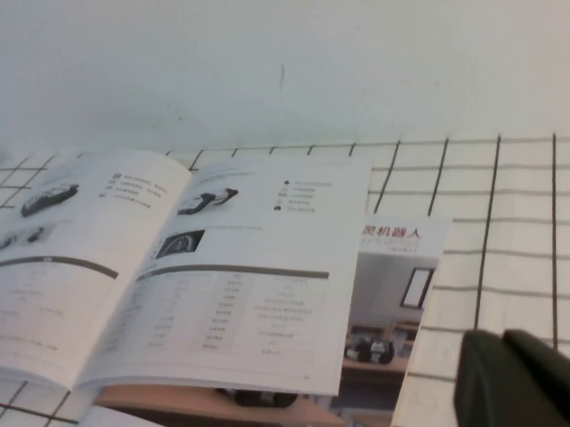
[request] I need the actual distance from the point at <511, 51> to the point at <546, 322>, not the on-screen one. Tell me briefly.
[reply] Looks like 198mm.
[request] What's the straight distance from the point at <492, 33> over to the point at <40, 129>? Tell me briefly.
[reply] Approximately 454mm.
[request] For this image, determine the depth of the point at <40, 129>. Tell me briefly.
[reply] 584mm from the camera.
[request] Which is the more distant of the point at <511, 51> and the point at <84, 124>? Tell me briefly.
[reply] The point at <84, 124>, I'd say.
[request] How far away from the viewer does the point at <546, 322> sit? Answer in a sentence.
[reply] It's about 313mm away.
[request] Less than 900mm between the lens and the point at <492, 33>?
[reply] yep
[request] the depth at the point at <344, 253>? Tell me briefly.
[reply] 385mm, roughly.
[request] How far off is the point at <265, 342> from whoever took this picture? Answer in a sentence.
[reply] That's 340mm.
